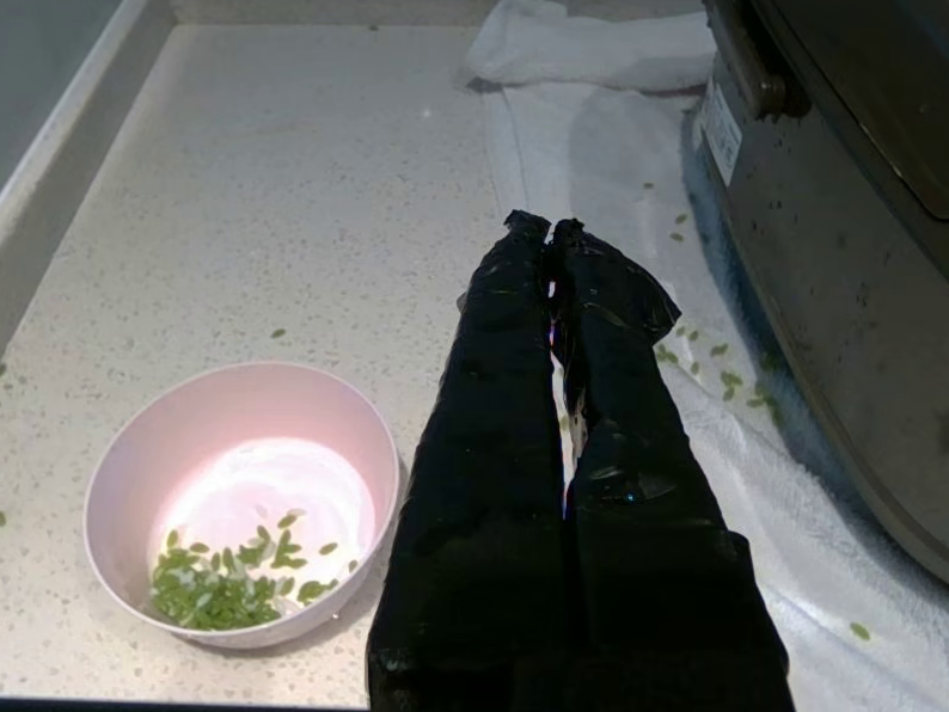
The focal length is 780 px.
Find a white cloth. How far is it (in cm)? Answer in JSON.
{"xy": [586, 139], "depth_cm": 52.0}
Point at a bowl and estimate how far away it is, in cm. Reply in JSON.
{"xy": [256, 449], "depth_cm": 35.1}
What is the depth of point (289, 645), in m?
0.301
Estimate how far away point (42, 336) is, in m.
0.403
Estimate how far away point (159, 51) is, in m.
0.597
